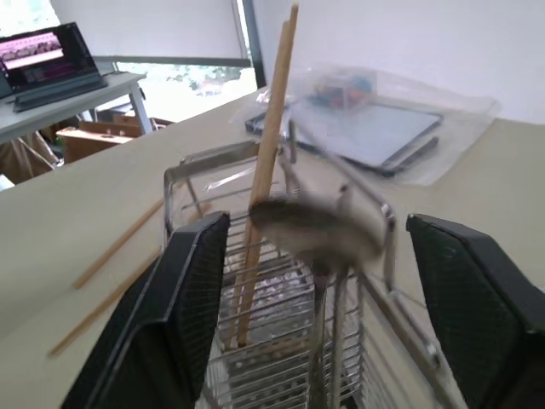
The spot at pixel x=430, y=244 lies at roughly 9 centimetres from the camera.
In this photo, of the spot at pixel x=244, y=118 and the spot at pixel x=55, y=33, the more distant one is the spot at pixel x=55, y=33.
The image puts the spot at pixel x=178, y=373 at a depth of 6 centimetres.
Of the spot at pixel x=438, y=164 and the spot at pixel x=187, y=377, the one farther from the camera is the spot at pixel x=438, y=164.
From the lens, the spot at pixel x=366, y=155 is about 50 centimetres away.
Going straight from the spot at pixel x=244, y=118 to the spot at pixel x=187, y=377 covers 68 centimetres.
